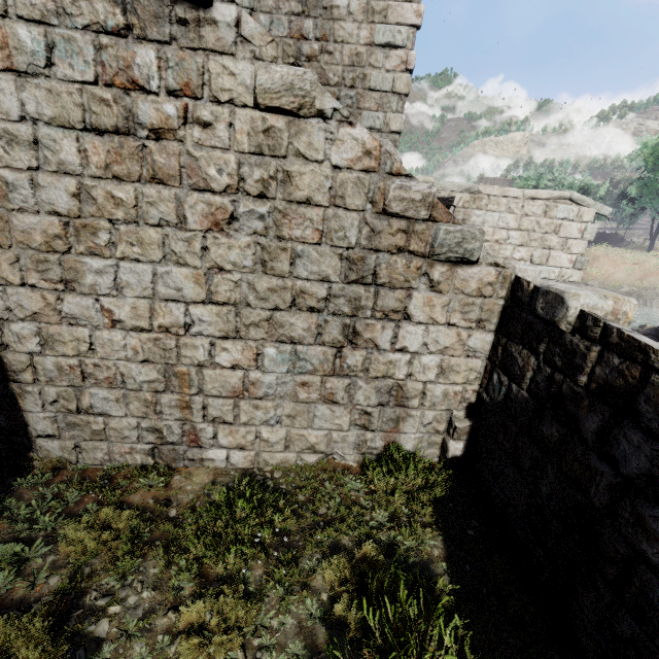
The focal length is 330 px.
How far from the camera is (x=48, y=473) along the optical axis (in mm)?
5035

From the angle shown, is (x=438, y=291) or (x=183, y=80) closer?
(x=183, y=80)

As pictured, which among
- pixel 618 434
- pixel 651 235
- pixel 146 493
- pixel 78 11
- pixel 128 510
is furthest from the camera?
pixel 651 235

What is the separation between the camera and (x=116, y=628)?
321 centimetres

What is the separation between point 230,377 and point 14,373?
297cm

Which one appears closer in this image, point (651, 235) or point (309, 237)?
point (309, 237)

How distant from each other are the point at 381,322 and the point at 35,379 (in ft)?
16.4

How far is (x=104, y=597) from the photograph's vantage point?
3.48 metres

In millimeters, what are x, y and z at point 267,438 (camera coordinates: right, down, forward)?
(-991, 1728, 5242)

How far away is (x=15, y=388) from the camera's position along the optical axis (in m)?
4.71

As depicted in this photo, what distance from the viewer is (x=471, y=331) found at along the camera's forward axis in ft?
16.3

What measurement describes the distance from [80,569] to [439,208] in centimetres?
607

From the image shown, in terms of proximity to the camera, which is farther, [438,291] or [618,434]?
[438,291]

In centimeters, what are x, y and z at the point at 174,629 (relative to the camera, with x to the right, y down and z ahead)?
(-152, 294, 323)

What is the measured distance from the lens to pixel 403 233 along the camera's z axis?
173 inches

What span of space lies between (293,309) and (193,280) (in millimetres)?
1380

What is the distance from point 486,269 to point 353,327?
80.7 inches

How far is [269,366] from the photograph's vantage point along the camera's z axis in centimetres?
484

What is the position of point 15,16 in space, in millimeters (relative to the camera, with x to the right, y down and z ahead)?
(-3243, -3232, 3408)

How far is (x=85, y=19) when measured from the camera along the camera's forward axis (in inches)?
136

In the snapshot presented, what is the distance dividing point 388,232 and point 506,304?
2.06 metres

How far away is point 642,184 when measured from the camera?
107 feet

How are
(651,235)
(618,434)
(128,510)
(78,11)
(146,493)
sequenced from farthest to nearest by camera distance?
1. (651,235)
2. (146,493)
3. (128,510)
4. (78,11)
5. (618,434)
